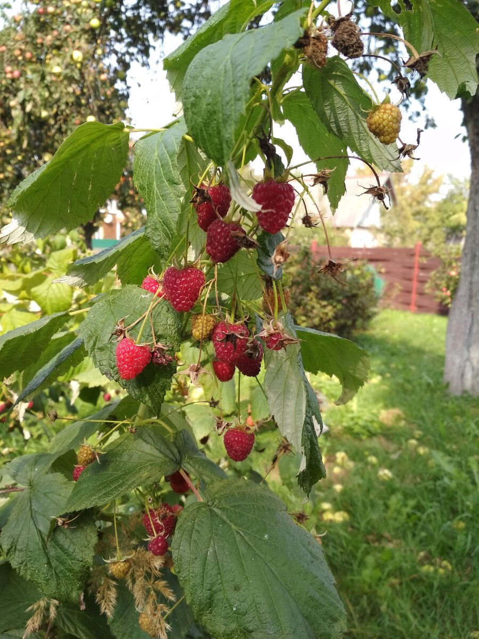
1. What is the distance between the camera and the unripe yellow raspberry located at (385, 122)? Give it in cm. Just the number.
31.3
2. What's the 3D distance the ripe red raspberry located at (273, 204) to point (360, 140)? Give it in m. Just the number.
0.070
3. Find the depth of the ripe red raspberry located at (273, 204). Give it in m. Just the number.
0.305
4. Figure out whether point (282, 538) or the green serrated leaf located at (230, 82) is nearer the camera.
green serrated leaf located at (230, 82)
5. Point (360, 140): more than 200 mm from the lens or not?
Yes
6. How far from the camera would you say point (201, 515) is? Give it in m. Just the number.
0.367
